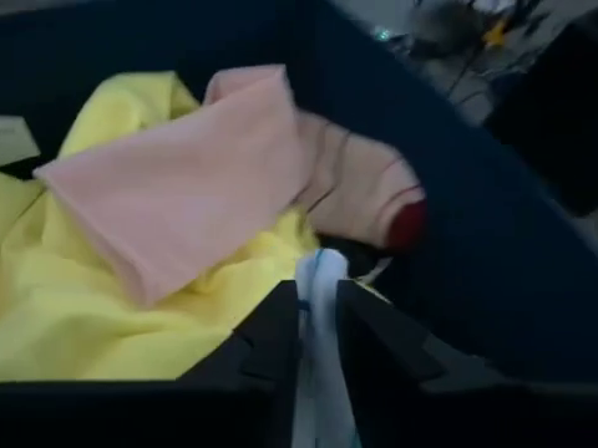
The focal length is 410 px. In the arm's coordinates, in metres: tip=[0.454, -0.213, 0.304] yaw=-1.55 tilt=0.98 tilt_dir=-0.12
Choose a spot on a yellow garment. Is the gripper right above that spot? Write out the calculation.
Yellow garment: at (16, 312)
Spot straight below the gripper: (318, 294)
Gap right in the picture ≈ -0.108 m
Gap up in the picture ≈ 0.019 m (measured in the arm's xy plane; from this camera angle, the point appears below the landing spot)
Picture right, in the arm's axes = (cos(yaw), sin(yaw)) = (cos(-1.55), sin(-1.55)) = (0.021, -1.000)
Picture up, in the arm's axes = (-sin(yaw), cos(yaw)) = (1.000, 0.021)
Move = gap right · picture right + gap up · picture up = -0.108 · (0.021, -1.000) + 0.019 · (1.000, 0.021) = (0.017, 0.108) m
Target = tip + move = (0.454, -0.213) + (0.017, 0.108) = (0.471, -0.105) m
Length of the move = √(0.017² + 0.108²) = 0.109 m
Lined up (within 0.02 m)? 0.109 ≥ 0.02, so no
